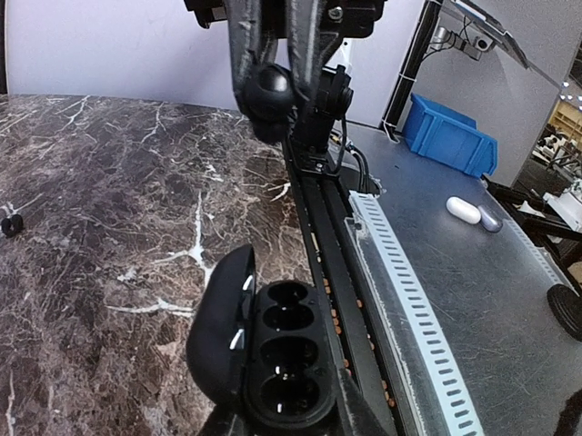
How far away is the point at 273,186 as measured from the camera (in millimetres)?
410

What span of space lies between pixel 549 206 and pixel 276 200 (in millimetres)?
805

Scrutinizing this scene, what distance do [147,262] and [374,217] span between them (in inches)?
11.24

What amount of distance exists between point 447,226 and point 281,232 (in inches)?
10.90

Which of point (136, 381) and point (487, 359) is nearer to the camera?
point (136, 381)

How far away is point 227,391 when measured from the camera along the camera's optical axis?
0.200 feet

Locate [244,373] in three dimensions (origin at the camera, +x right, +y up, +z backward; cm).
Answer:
(-1.0, -3.8, -7.1)

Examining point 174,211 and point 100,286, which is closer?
point 100,286

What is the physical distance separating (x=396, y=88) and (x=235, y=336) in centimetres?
75.7

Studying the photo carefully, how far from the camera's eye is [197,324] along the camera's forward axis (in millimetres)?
74

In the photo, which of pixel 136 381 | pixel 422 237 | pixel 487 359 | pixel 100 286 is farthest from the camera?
pixel 422 237

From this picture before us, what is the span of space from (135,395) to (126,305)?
0.076 m

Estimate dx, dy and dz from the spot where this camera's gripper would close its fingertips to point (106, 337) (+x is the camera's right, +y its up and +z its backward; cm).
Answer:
(-13.3, -3.3, -10.2)

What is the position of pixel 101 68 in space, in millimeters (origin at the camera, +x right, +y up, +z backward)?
(-419, 347, -576)

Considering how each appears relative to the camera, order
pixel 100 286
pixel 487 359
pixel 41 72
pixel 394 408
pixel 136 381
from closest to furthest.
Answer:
pixel 136 381 → pixel 394 408 → pixel 100 286 → pixel 487 359 → pixel 41 72

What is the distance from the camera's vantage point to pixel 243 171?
423 mm

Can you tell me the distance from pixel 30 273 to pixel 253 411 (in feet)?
0.853

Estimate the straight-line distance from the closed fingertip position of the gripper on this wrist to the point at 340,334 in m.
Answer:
0.178

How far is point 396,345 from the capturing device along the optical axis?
24.6cm

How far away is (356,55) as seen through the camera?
0.633 metres

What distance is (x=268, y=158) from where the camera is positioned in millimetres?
471

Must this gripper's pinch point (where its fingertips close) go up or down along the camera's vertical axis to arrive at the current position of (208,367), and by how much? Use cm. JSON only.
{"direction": "up", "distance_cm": 2.1}

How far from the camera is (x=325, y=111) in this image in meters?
0.443

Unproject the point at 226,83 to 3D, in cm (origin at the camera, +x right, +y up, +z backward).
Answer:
(-12.7, 30.6, -64.7)

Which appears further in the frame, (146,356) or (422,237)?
(422,237)

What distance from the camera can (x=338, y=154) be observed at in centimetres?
51.4

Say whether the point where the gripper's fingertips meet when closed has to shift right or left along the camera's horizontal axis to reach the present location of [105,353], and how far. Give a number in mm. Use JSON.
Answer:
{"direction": "left", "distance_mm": 130}
